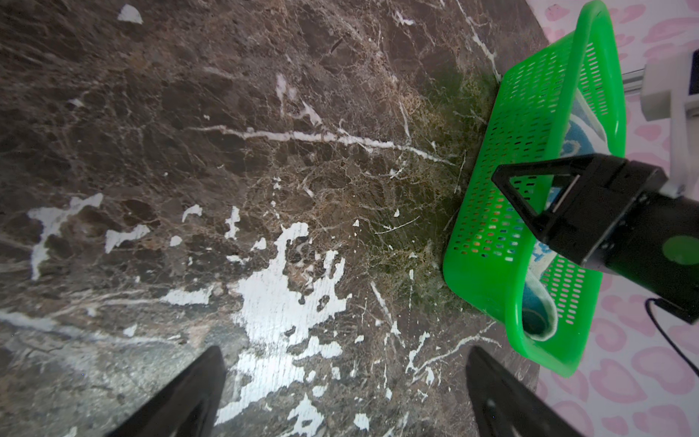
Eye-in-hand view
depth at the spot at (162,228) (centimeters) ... 15
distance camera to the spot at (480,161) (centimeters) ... 32
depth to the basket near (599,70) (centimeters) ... 35
